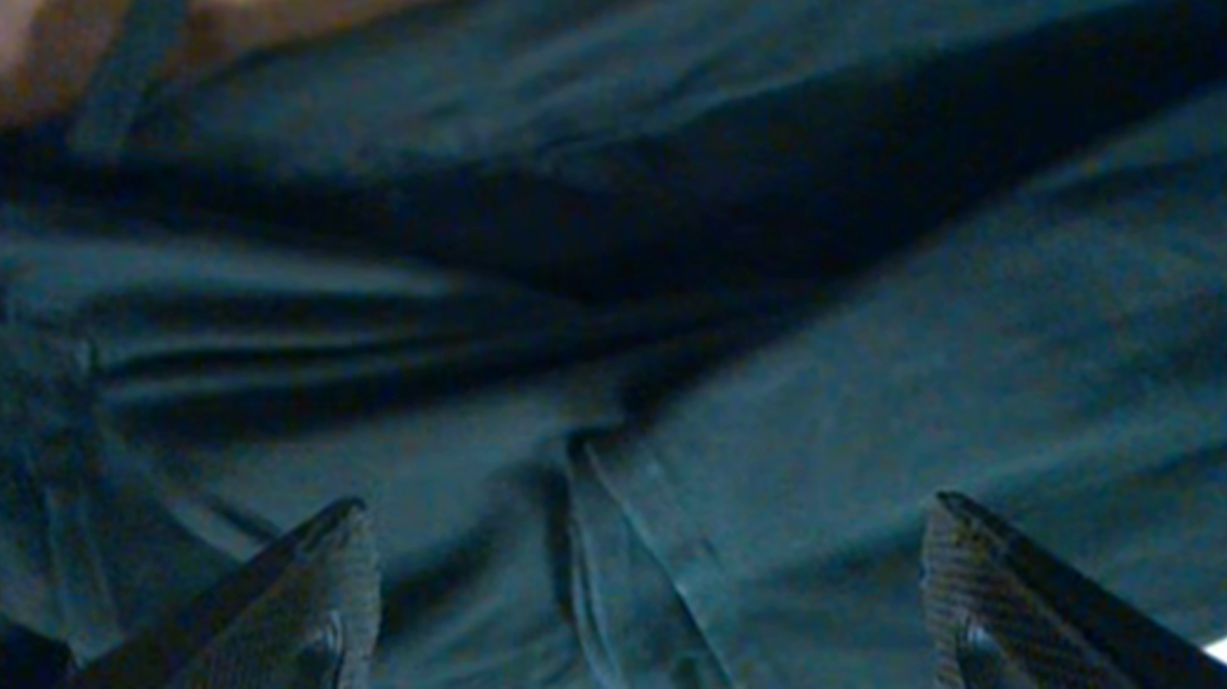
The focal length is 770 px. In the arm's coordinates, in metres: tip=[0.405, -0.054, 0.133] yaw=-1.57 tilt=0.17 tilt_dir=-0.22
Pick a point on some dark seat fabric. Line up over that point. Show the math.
Dark seat fabric: at (718, 241)
Spot straight below the gripper: (636, 251)
Offset right in the image ≈ 0.024 m
Offset up in the image ≈ 0.002 m
Image right, in the arm's axes = (cos(yaw), sin(yaw)) = (cos(-1.57), sin(-1.57)) = (0.001, -1.000)
Image up, in the arm's axes = (-sin(yaw), cos(yaw)) = (1.000, 0.001)
Move = offset right × image right + offset up × image up = 0.024 × (0.001, -1.000) + 0.002 × (1.000, 0.001) = (0.002, -0.024) m
Target = tip + move = (0.405, -0.054) + (0.002, -0.024) = (0.407, -0.078) m
Distance to move = √(0.002² + (-0.024)²) = 0.024 m
Already lined up (within 0.02 m)? 0.024 ≥ 0.02, so no
